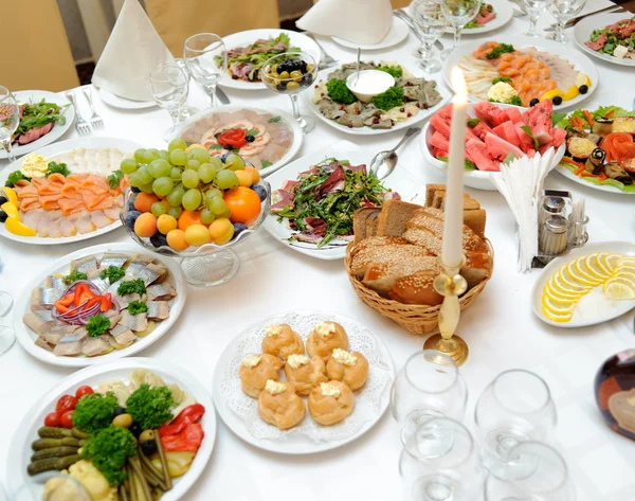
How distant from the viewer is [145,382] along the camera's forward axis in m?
1.21

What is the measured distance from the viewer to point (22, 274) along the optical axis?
1570 mm

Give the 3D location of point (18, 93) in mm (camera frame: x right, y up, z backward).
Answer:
(-1024, 537, -2180)

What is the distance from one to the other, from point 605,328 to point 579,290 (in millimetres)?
98

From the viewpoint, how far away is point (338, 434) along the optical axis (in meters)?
1.12

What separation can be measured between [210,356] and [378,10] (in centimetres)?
138

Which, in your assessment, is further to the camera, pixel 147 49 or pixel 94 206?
pixel 147 49

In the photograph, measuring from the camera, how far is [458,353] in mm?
1266

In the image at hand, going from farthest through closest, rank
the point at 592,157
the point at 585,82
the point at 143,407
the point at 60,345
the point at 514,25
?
the point at 514,25 → the point at 585,82 → the point at 592,157 → the point at 60,345 → the point at 143,407

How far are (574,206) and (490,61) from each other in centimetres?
89

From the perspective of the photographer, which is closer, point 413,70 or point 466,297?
point 466,297

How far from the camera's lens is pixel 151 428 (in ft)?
3.67

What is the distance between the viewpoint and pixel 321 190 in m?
1.62

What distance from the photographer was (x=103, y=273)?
1478mm

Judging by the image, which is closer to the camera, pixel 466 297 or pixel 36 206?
pixel 466 297

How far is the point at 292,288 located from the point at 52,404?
1.83 ft

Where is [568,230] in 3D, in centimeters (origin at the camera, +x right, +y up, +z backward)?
(57, 5, -144)

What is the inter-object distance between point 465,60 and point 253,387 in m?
1.46

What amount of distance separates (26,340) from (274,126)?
94cm

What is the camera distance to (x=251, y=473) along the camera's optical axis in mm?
1119

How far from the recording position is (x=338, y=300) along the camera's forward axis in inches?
56.6

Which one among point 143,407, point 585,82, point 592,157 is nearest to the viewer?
point 143,407

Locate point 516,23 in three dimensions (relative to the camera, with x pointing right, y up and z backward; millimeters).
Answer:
(751, 852, -2395)
